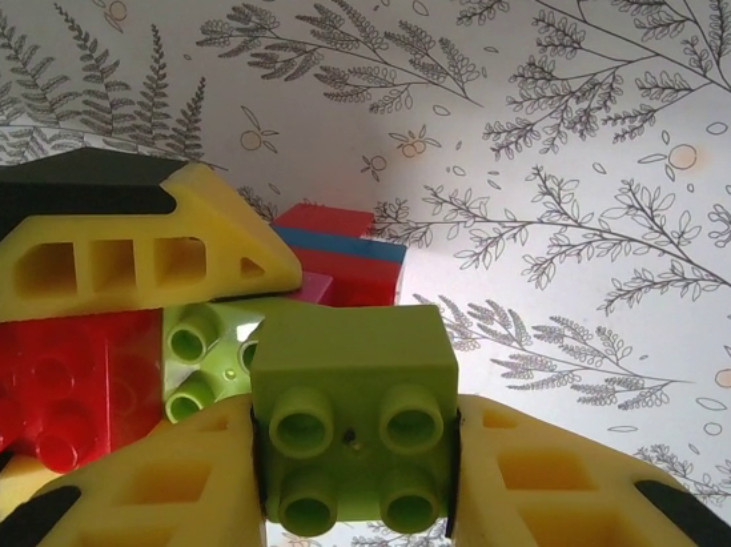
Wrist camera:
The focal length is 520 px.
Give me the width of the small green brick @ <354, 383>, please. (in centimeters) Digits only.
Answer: 3.1
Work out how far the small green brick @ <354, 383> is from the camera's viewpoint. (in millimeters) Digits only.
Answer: 78
